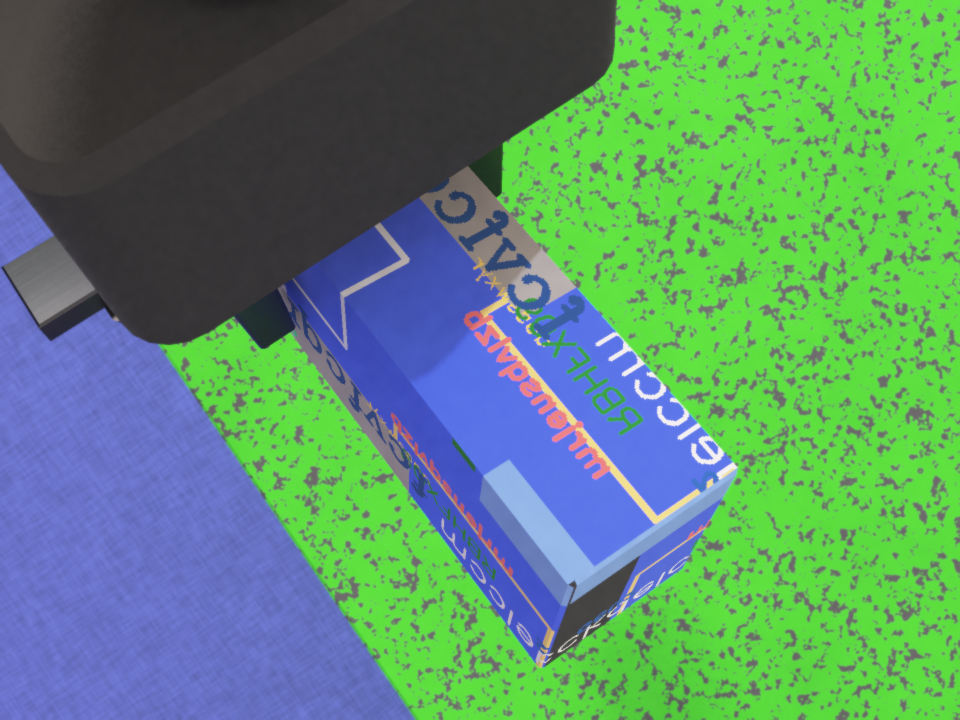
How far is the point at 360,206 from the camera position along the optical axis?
0.199 metres

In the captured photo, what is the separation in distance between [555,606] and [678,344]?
383 millimetres

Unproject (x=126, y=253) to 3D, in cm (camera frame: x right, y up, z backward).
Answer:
(-5.2, 1.6, -17.2)

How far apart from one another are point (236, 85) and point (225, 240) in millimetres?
29

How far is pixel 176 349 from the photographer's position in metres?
0.581

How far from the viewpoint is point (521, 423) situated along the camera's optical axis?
0.709 ft

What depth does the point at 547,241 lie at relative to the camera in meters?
0.579

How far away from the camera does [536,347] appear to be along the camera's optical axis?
225mm

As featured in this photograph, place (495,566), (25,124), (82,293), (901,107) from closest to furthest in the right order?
1. (25,124)
2. (82,293)
3. (495,566)
4. (901,107)

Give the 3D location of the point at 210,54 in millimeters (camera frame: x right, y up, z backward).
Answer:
(-37, 43, -163)

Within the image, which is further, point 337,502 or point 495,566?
point 337,502

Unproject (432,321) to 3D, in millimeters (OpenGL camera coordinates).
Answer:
(-9, 7, -227)

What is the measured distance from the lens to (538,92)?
206 mm

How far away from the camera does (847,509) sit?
23.10 inches

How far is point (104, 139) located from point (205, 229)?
2.4 centimetres

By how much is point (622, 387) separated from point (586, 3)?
0.231ft

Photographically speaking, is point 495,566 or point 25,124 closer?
point 25,124

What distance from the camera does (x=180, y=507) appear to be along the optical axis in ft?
4.282

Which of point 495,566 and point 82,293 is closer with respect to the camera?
point 82,293

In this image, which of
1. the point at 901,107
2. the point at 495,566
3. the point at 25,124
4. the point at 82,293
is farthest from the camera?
the point at 901,107

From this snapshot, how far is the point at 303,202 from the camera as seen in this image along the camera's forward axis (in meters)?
0.188

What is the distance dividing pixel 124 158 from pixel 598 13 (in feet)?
0.283

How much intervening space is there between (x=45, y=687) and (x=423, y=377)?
4.097 ft
